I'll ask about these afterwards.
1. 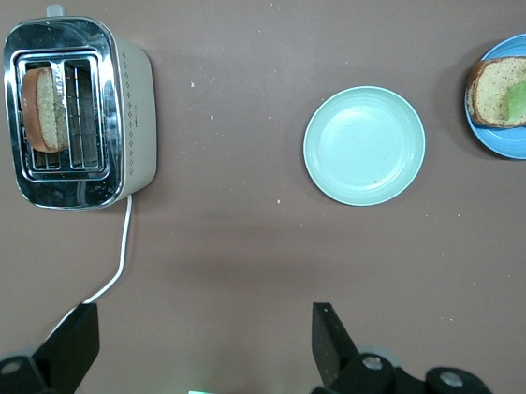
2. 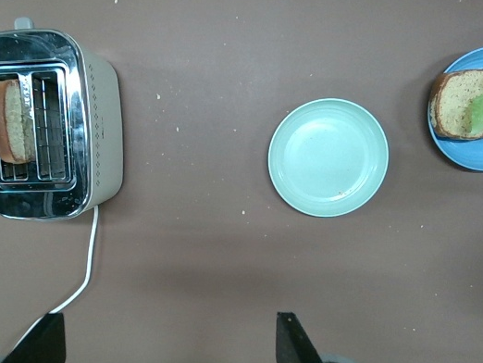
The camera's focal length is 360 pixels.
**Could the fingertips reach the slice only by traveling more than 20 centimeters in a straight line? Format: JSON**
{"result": true}

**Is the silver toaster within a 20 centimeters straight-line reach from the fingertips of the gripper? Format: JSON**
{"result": false}

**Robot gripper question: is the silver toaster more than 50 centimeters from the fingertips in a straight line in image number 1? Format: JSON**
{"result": false}

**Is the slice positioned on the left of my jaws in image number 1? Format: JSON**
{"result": true}

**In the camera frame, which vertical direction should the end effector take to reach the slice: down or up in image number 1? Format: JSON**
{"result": "up"}

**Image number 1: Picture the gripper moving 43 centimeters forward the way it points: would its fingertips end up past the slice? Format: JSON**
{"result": true}

